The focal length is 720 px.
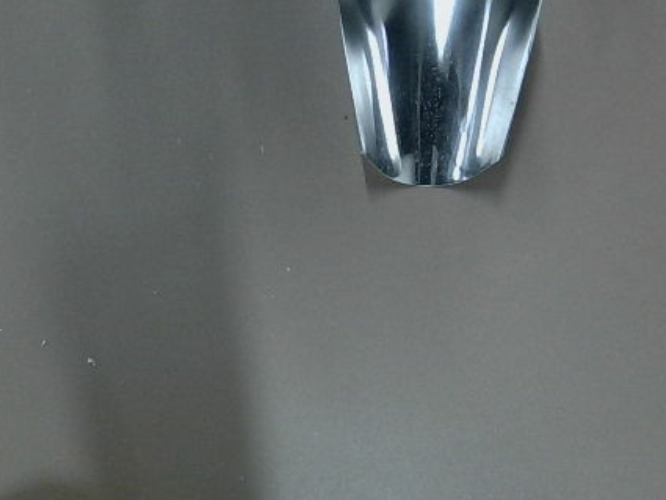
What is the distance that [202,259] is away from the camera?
0.38 meters

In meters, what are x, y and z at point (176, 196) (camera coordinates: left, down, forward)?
(0.081, -0.028, 0.378)

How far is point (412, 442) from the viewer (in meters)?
0.37

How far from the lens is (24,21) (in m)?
0.38

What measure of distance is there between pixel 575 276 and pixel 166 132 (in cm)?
22.3

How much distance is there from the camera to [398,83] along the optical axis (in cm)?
35.7

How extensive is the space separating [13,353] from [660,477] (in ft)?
1.12

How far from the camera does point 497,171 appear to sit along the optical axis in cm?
36.9

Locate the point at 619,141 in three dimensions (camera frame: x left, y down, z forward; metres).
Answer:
(-0.145, -0.054, 0.365)

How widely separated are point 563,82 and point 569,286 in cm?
10.3

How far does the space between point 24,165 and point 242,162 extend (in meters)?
0.12

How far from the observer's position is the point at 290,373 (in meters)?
0.38

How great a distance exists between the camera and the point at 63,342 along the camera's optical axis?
382mm

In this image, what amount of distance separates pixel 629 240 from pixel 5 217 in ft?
1.06

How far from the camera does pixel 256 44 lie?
37.5 centimetres

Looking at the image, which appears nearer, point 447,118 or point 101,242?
point 447,118

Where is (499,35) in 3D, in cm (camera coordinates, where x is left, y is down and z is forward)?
(-7.9, -10.2, 34.8)

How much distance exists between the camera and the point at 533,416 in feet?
1.21

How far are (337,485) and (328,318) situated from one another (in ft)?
0.28
